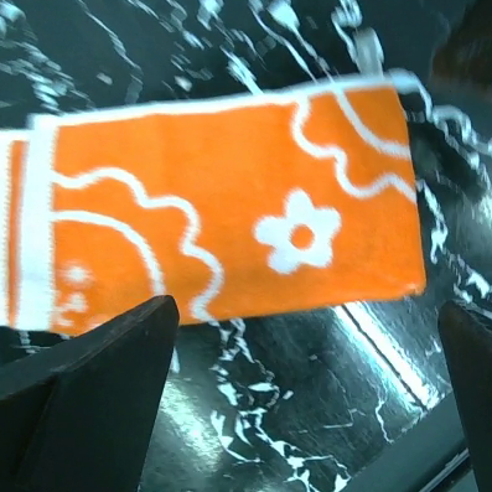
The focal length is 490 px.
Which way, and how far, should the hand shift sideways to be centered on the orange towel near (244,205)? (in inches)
left: 1.6 inches
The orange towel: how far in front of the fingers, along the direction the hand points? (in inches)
4.9 inches
